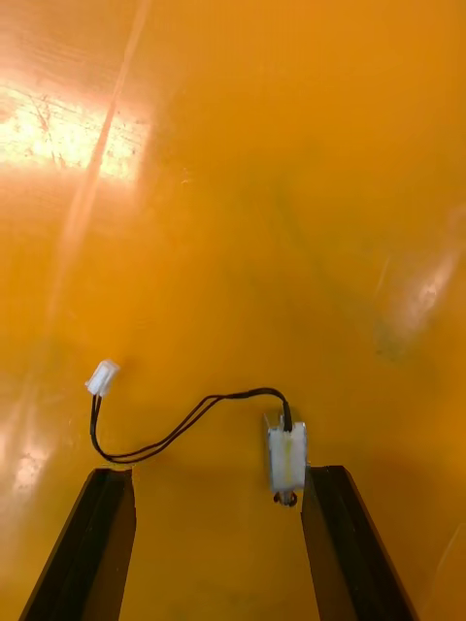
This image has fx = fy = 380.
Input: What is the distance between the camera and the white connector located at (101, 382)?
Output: The camera is 110 mm from the white connector located at (101, 382).
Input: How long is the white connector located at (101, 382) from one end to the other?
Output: Best guess, 11 mm.
